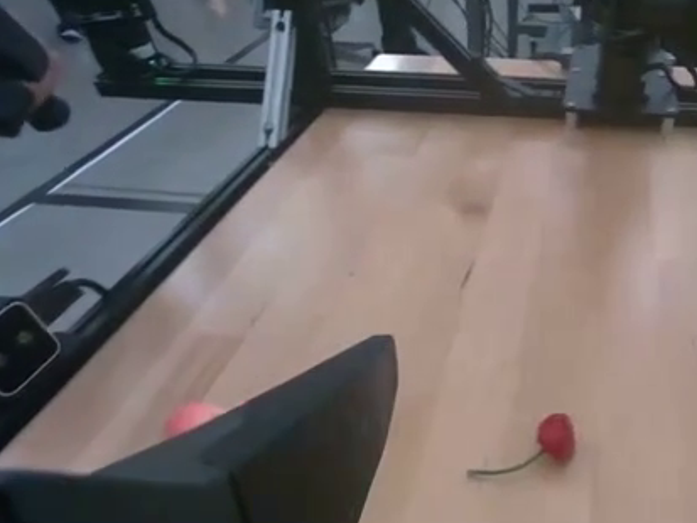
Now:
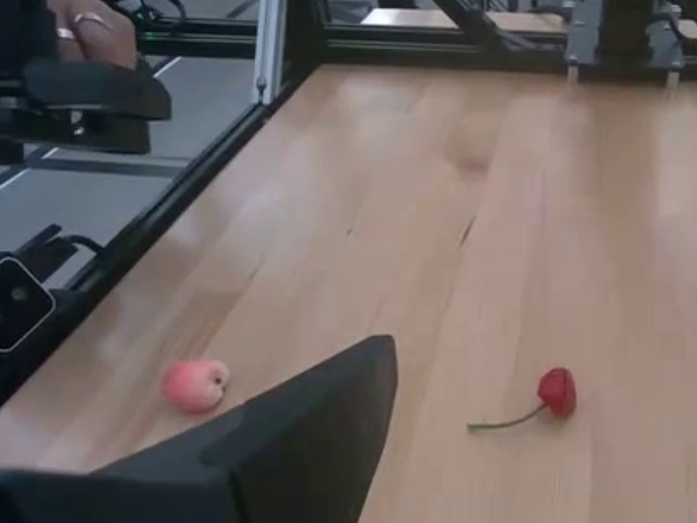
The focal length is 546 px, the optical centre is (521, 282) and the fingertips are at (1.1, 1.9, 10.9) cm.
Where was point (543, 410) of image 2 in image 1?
[542, 456]
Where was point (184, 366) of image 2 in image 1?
[187, 409]
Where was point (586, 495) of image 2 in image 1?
out of view
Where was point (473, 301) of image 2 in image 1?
[473, 344]
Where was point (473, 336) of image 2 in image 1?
[473, 380]
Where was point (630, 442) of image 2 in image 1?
[629, 489]
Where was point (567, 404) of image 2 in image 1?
[567, 449]
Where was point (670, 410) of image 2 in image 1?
[669, 456]
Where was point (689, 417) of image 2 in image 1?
[688, 462]
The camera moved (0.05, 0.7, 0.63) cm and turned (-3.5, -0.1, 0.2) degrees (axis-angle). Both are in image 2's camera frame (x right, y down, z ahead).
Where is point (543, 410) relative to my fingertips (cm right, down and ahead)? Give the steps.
Same point in image 1: (542, 456)
Lens distortion: small
Without the rotation = (542, 456) rotated by (3.5, 0.1, -0.2) degrees = (543, 420)
Disparity in y = 420 − 410 = 10 px
Pixels from centre = 420 − 282 = 138 px
Depth = (focal length × move down − pixels from centre × move ahead) / disparity = (546 × 0.7 − 138 × 0.63) / 10 = (382.2 − 86.94) / 10 = 295.26 / 10 = 29.5 cm
Right of the camera = (x − centre x) × depth / focal length = (543 − 521) × 29.5 / 546 = 1.2 cm
Down from the camera = (y − centre y) × depth / focal length = (410 − 282) × 29.5 / 546 = 6.9 cm
Offset = (right, down, depth) − fingertips = (1.2, 6.9, 29.5) − (1.1, 1.9, 10.9) = (0.1, 5.0, 18.6) cm
If I closed now, would that point be between the fingertips? no
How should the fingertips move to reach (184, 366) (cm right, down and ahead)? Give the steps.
Same point in image 1: (187, 409)
Lens distortion: small
Without the rotation = (187, 409) rotated by (3.5, 0.1, -0.2) degrees = (193, 375)
Disparity in x = 193 − 184 = 9 px, too small to triangulate
Depth by eye ≈ 29.2 cm
Right of the camera ≈ -18.3 cm
Down from the camera ≈ 4.6 cm
Offset = (right, down, depth) − fingertips = (-18.3, 4.6, 29.2) − (1.1, 1.9, 10.9) = (-19.4, 2.7, 18.3) cm
If I closed now, would that point be between the fingertips? no
